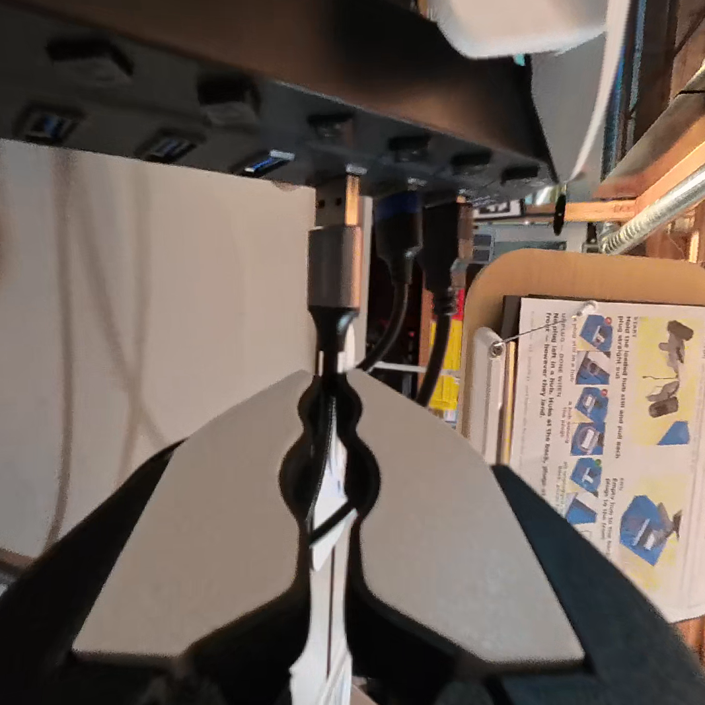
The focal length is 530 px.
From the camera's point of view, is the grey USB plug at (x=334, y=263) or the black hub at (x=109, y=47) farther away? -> The grey USB plug
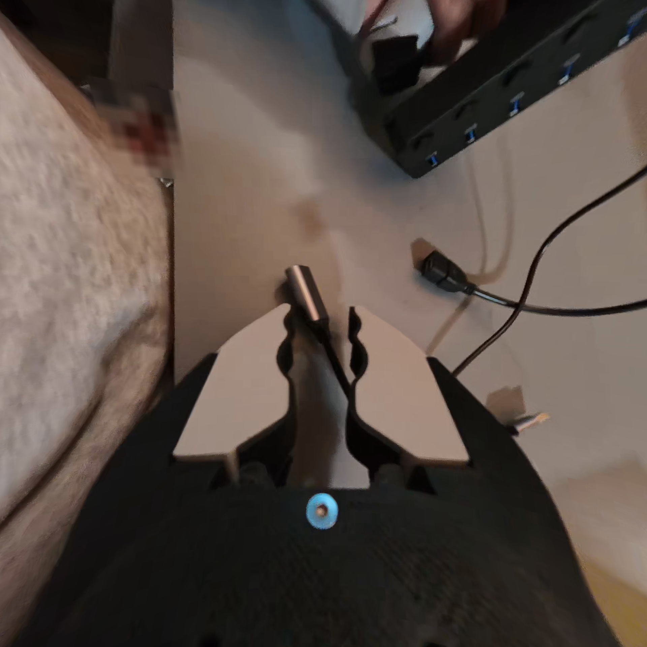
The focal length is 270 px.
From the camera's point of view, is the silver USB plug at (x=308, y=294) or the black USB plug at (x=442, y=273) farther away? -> The black USB plug
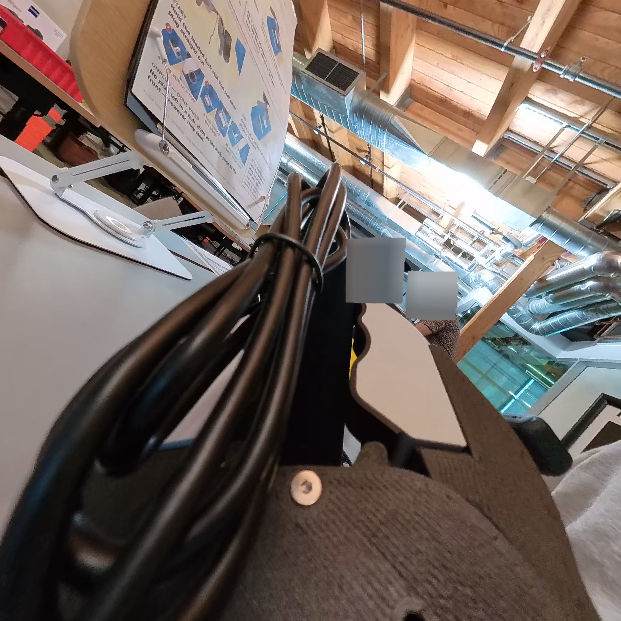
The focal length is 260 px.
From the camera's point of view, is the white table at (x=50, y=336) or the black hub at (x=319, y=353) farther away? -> The white table
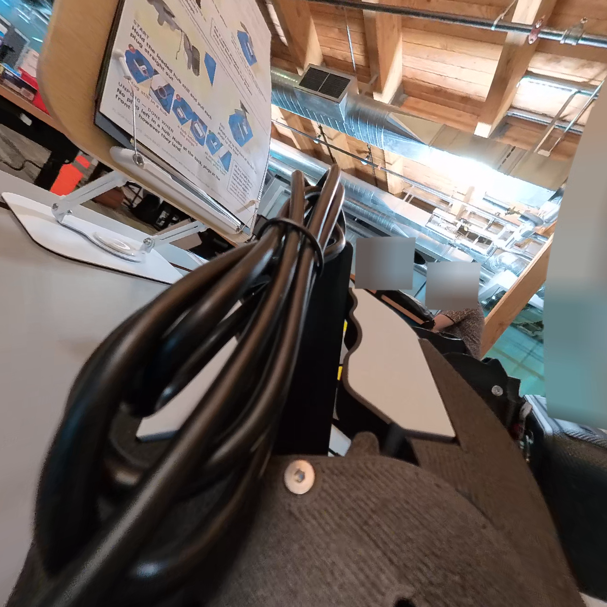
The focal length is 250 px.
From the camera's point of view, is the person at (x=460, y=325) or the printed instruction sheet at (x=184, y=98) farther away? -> The person
